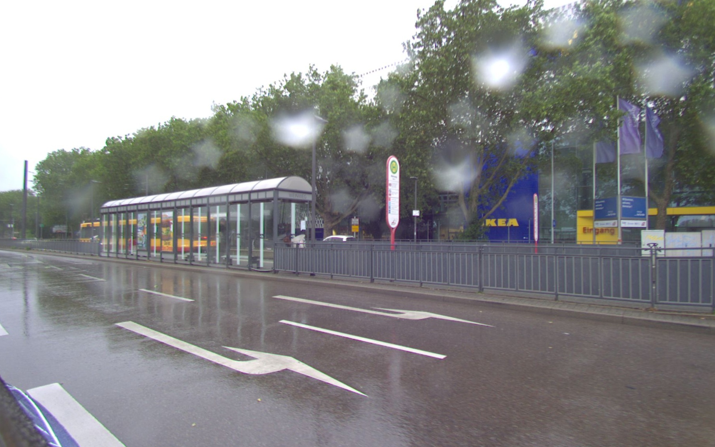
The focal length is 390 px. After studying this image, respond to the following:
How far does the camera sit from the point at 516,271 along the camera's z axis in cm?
757

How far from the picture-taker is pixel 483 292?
7988 mm

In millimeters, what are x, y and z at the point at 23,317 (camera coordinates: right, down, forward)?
(-5975, 1644, 6963)

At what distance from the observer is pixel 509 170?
30.0 meters

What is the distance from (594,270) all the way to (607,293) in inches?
16.1

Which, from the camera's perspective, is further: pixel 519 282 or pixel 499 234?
pixel 499 234

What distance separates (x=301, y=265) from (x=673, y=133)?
110 feet

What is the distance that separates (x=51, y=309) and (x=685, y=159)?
38000 mm

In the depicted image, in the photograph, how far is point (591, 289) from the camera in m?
6.78

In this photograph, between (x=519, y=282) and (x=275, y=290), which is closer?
(x=519, y=282)

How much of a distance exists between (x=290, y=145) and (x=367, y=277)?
98.7 feet

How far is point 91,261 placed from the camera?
21.8 meters

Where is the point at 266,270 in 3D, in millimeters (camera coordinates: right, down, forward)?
(-3206, 1612, 13774)

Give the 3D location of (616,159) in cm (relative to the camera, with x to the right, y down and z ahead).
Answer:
(2106, -509, 3199)

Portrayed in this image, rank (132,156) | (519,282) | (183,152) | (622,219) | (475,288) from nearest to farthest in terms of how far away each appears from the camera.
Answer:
(519,282)
(475,288)
(622,219)
(183,152)
(132,156)

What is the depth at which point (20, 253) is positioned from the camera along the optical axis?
34061 millimetres

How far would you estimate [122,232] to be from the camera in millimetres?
20932

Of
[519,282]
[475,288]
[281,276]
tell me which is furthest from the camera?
[281,276]

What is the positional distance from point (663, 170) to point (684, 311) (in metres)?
36.4

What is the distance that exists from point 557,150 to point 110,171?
6134 centimetres

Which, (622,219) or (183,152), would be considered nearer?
(622,219)

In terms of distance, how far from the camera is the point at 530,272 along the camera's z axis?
24.3 ft

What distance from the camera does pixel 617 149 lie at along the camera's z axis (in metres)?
32.0
